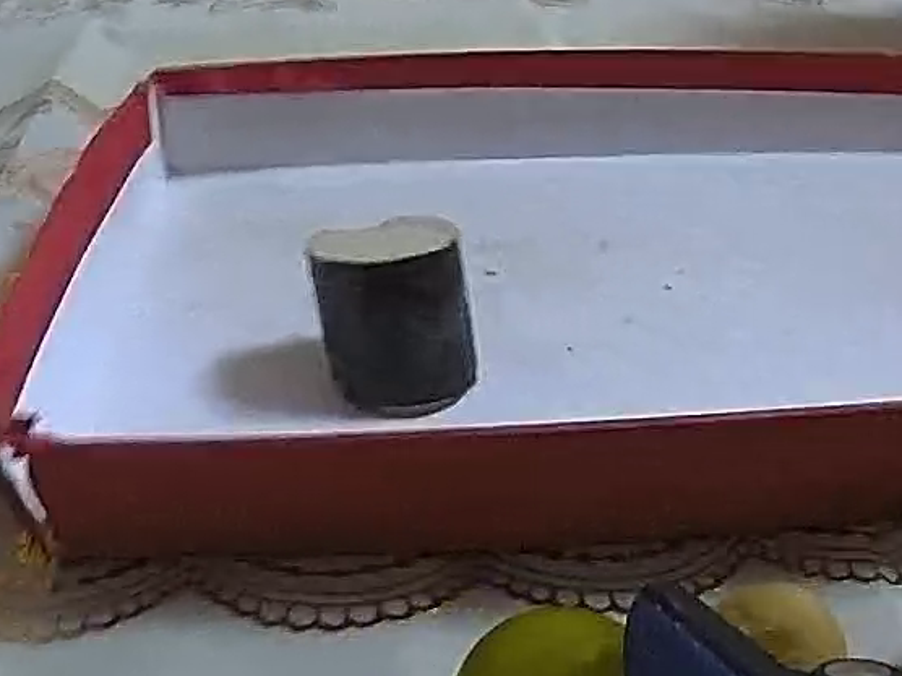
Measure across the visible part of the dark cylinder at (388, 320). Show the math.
Physical size ≈ 3.2 cm
Endpoints: (321, 331), (470, 307)
Apparent size = √((470 − 321)² + (331 − 307)²) = 151 px
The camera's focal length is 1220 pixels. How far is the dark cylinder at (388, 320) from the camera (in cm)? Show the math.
Depth = focal length × physical size / apparent size = 1220 × 3.2 / 151 = 25.9 cm
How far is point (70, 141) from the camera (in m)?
0.403
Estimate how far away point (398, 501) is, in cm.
20.9
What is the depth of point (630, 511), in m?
0.210
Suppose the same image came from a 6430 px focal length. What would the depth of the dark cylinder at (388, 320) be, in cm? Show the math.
Depth = focal length × physical size / apparent size = 6430 × 3.2 / 151 = 136.3 cm
